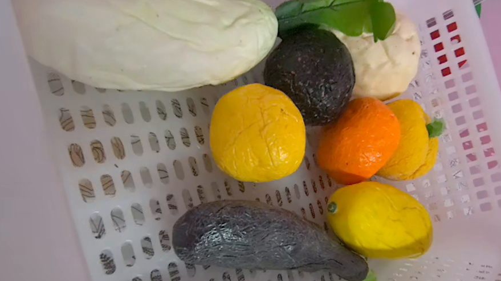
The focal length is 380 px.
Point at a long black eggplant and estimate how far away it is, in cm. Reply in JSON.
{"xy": [262, 238], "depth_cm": 19.3}
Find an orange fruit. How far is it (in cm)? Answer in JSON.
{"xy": [356, 140], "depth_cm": 25.2}
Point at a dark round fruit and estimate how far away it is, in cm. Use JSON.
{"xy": [309, 74], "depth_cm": 23.3}
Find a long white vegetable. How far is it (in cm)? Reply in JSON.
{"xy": [144, 30], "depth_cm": 16.4}
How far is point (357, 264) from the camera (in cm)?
25.6
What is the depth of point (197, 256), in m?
0.18
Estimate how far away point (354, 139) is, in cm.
25.2
